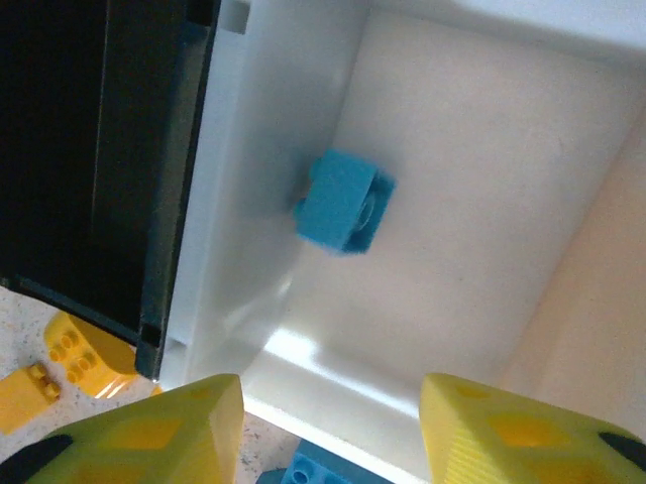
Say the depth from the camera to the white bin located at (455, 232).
Approx. 15.5 cm
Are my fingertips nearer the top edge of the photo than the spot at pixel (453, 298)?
No
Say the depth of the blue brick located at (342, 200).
Approx. 13.3 cm
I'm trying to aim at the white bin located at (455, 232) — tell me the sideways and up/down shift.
5.0 cm right, 0.8 cm up
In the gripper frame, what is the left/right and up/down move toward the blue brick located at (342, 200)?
0.4 cm right, 2.7 cm up
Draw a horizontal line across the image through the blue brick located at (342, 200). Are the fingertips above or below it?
Below
